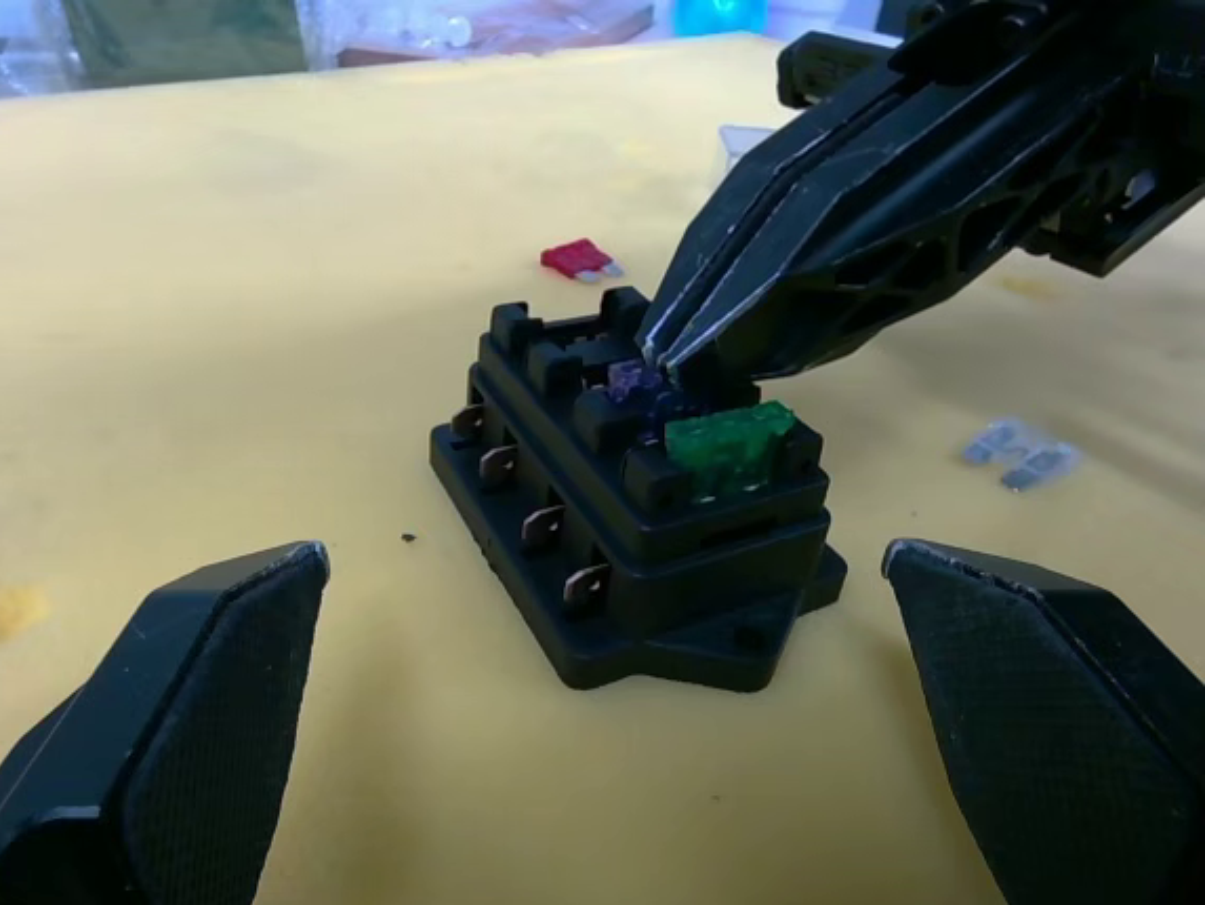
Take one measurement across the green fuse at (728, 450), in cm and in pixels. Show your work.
Real span: about 1.6 cm
Edges: (673, 462), (776, 441)
Span in the image = sqrt((776 - 673)^2 + (462 - 441)^2) = 105 px
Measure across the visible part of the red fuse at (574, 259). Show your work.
Real span: about 2.2 cm
Edges: (541, 259), (613, 259)
Span in the image = 613 - 541 = 72 px
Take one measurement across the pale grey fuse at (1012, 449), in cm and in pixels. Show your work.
Real span: about 1.8 cm
Edges: (984, 430), (1054, 477)
Span in the image = sqrt((1054 - 984)^2 + (477 - 430)^2) = 84 px
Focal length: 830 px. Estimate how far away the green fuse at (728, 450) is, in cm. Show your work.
Depth = focal length * real span / span in the image = 830 * 1.6 / 105 = 12.6 cm
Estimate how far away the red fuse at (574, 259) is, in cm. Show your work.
Depth = focal length * real span / span in the image = 830 * 2.2 / 72 = 25.4 cm
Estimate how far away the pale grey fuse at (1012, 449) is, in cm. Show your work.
Depth = focal length * real span / span in the image = 830 * 1.8 / 84 = 17.8 cm
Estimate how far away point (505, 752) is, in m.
0.118
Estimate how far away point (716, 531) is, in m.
0.121
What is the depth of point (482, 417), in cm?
16.0
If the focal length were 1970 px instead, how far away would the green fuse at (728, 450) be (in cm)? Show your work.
Depth = focal length * real span / span in the image = 1970 * 1.6 / 105 = 30.0 cm
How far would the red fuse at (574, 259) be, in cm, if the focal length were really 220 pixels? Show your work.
Depth = focal length * real span / span in the image = 220 * 2.2 / 72 = 6.7 cm
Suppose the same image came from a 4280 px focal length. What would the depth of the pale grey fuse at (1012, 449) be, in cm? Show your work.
Depth = focal length * real span / span in the image = 4280 * 1.8 / 84 = 91.7 cm
